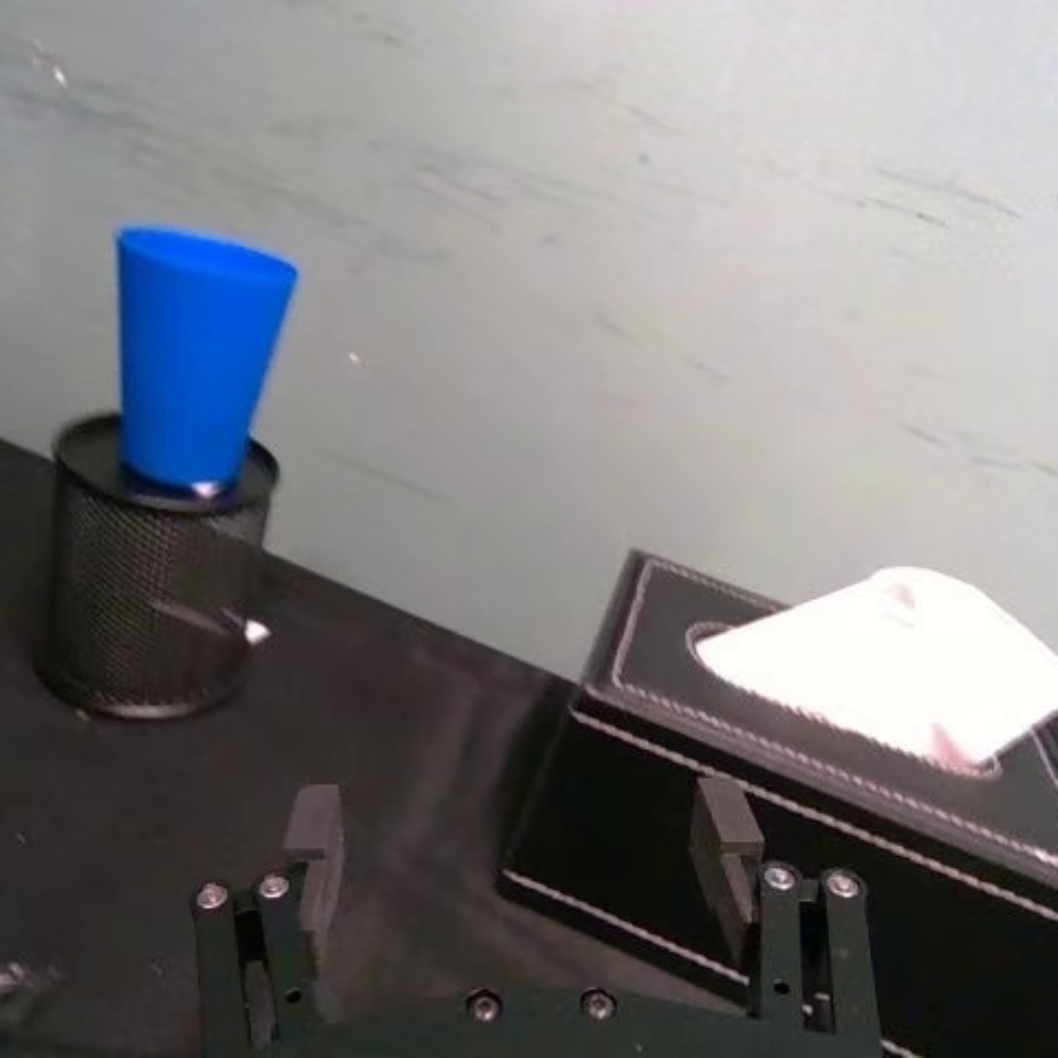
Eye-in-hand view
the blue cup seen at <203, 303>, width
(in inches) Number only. 2.0
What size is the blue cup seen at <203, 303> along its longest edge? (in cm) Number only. 9.2
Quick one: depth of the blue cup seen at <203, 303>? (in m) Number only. 0.283
